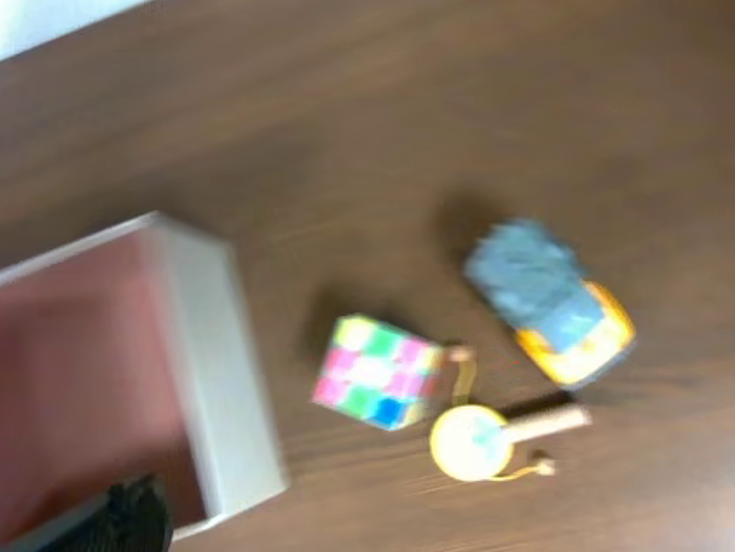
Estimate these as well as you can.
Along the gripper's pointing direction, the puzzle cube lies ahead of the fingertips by 0.22 meters.
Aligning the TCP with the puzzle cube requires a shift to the left.
